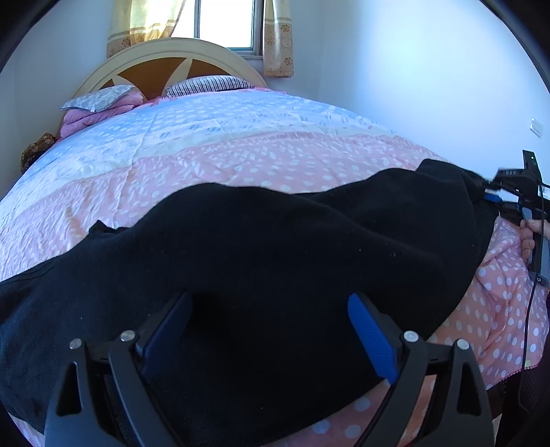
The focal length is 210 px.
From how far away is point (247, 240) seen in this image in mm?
119

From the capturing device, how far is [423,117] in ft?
3.220

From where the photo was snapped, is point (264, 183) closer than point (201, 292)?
No

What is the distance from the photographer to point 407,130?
1.159 metres

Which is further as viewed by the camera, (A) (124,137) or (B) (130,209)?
(A) (124,137)

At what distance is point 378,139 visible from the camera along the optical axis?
0.413 m

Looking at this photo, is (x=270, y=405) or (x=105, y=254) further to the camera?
(x=105, y=254)

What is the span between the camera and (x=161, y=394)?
0.244 feet

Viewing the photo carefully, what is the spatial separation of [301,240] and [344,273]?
0.031m

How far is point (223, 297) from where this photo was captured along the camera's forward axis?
4.15 inches

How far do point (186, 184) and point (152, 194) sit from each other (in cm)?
4.1

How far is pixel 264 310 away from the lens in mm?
102

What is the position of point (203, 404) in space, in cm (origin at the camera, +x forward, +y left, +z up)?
(7.4, 3.2, -8.3)

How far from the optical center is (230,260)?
114 mm

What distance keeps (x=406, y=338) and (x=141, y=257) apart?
0.477 feet

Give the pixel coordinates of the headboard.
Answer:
[165,52]

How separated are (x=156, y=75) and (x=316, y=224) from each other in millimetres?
1794

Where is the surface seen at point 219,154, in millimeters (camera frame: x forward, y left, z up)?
(283, 71, 116)
